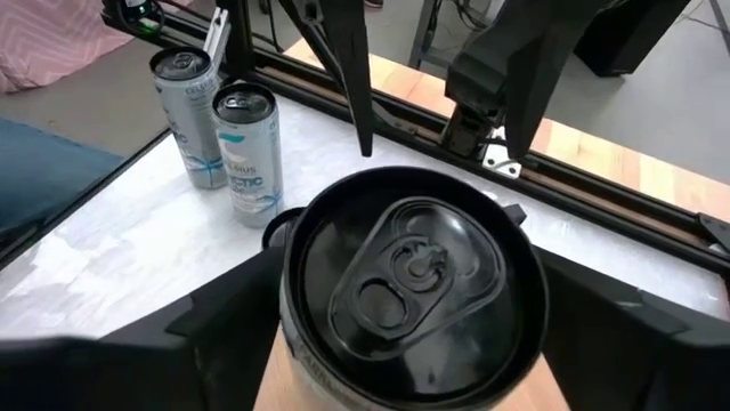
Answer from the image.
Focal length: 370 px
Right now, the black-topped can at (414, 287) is 2.4 cm from the gripper tips.
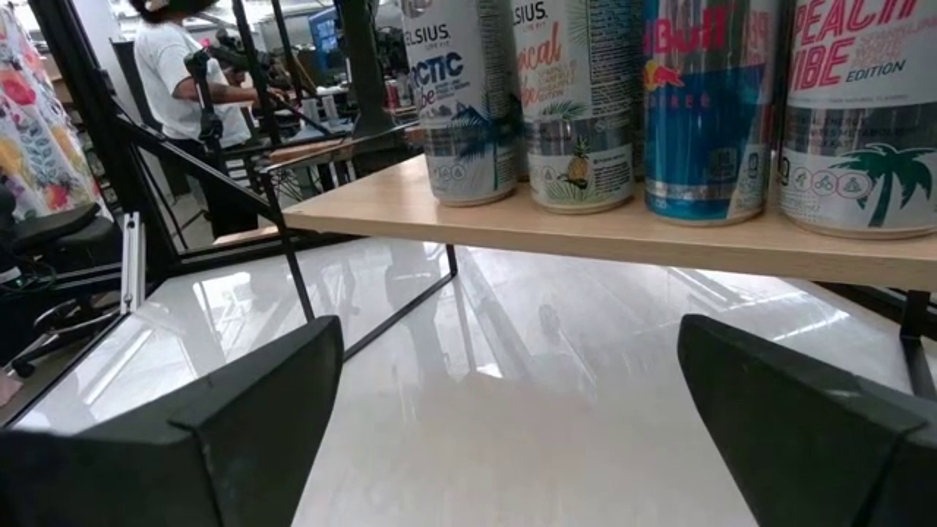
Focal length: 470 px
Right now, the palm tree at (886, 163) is 15.9 cm from the gripper tips.
